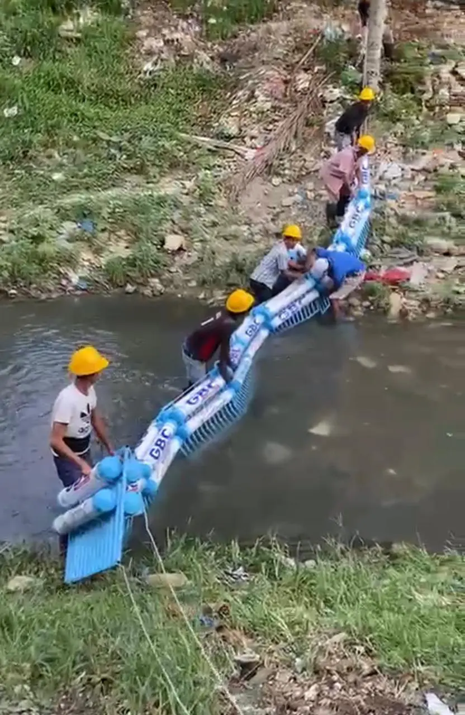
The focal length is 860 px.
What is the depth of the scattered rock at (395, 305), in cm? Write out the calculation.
Opposite edges: (395, 291), (392, 320)
Physical size ≈ 29.2 cm
Size in the image = sqrt((395 - 392)^2 + (320 - 291)^2) = 29 px
Distance from the camera = focal length * physical size / size in the image = 860 * 29.2 / 29 = 865.9 cm
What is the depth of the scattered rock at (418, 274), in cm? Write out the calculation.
Opposite edges: (418, 262), (418, 286)
Physical size ≈ 25.5 cm
Size in the image = 286 - 262 = 24 px
Distance from the camera = focal length * physical size / size in the image = 860 * 25.5 / 24 = 913.8 cm
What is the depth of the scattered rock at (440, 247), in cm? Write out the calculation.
Opposite edges: (424, 241), (457, 250)
Physical size ≈ 38.3 cm
Size in the image = sqrt((457 - 424)^2 + (250 - 241)^2) = 34 px
Distance from the camera = focal length * physical size / size in the image = 860 * 38.3 / 34 = 968.8 cm
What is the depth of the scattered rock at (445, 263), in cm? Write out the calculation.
Opposite edges: (430, 263), (457, 264)
Physical size ≈ 30.0 cm
Size in the image = sqrt((457 - 430)^2 + (264 - 263)^2) = 27 px
Distance from the camera = focal length * physical size / size in the image = 860 * 30.0 / 27 = 955.6 cm
